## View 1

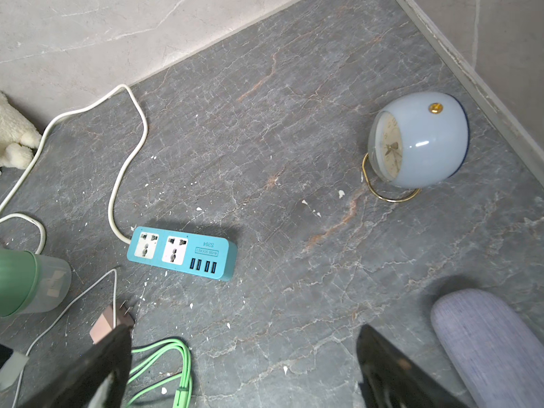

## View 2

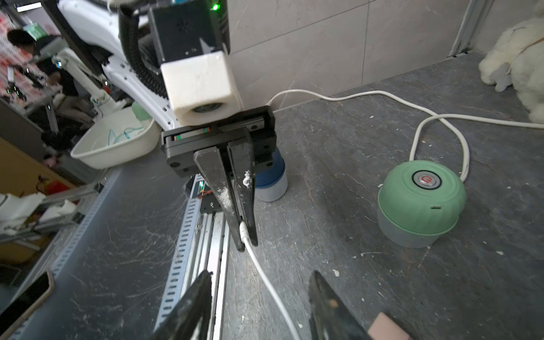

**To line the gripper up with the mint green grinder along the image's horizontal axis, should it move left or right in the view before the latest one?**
left

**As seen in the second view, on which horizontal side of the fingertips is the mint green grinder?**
right

